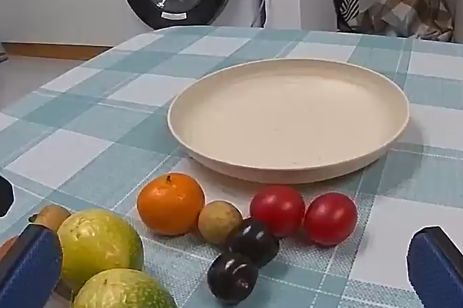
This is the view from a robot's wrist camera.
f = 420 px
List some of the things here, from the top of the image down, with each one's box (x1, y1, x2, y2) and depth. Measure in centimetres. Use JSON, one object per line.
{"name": "beige round plate", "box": [168, 58, 410, 183], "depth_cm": 35.6}
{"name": "red cherry tomato", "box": [249, 185, 305, 238], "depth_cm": 22.6}
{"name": "red cherry tomato", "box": [303, 192, 357, 246], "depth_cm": 21.7}
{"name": "green citrus fruit", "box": [57, 209, 143, 293], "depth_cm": 18.4}
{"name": "dark purple grape", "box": [225, 217, 279, 267], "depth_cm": 21.1}
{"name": "dark purple grape", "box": [207, 252, 259, 305], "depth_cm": 19.1}

